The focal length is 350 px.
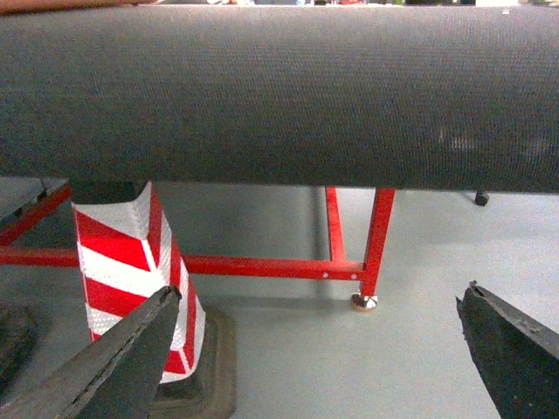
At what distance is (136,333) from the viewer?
0.082 metres

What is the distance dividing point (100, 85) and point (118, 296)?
0.574 meters

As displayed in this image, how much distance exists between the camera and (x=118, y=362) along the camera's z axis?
7.5 cm

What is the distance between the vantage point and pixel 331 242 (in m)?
1.144

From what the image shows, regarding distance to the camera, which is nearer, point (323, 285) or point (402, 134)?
point (402, 134)

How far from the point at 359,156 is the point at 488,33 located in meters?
0.084

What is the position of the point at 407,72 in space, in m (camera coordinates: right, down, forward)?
(0.056, -0.066, 0.158)

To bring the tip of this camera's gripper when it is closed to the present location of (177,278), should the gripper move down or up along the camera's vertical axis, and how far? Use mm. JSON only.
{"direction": "down", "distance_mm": 110}

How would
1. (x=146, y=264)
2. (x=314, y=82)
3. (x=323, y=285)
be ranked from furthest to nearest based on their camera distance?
(x=323, y=285)
(x=146, y=264)
(x=314, y=82)

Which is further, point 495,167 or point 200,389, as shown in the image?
point 200,389

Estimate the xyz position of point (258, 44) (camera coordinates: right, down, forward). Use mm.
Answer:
(-12, -80, 162)

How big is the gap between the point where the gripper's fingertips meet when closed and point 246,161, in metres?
0.094

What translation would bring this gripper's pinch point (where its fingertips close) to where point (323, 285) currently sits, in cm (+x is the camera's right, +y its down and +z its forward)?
(12.1, 20.3, 106.9)

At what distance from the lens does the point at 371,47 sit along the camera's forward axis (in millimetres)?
160

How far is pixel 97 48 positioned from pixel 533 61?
0.201 m

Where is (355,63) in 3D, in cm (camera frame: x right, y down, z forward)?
(3.2, -7.0, 15.7)

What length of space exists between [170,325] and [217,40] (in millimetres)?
131

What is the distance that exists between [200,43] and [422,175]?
0.126m

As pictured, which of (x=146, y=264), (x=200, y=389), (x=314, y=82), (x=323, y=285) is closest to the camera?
(x=314, y=82)

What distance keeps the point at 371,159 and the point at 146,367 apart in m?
0.129

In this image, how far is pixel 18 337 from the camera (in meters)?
0.903

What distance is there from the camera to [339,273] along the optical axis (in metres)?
1.015

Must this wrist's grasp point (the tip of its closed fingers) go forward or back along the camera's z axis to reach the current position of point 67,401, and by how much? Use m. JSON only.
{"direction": "back", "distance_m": 0.038}

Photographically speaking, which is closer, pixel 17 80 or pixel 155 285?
pixel 17 80

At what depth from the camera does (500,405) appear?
0.086 m

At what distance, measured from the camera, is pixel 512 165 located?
0.165 meters

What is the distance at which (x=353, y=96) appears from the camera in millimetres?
157
